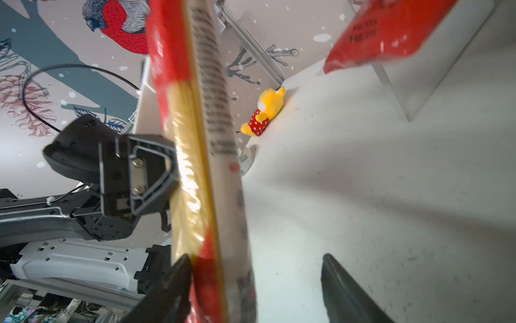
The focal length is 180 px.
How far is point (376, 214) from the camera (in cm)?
24.2
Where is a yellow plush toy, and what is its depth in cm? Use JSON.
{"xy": [271, 98], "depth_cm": 62.8}
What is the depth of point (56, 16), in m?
0.529
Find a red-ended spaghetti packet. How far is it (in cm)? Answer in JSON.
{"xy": [391, 26], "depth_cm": 12.8}
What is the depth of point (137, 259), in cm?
36.2
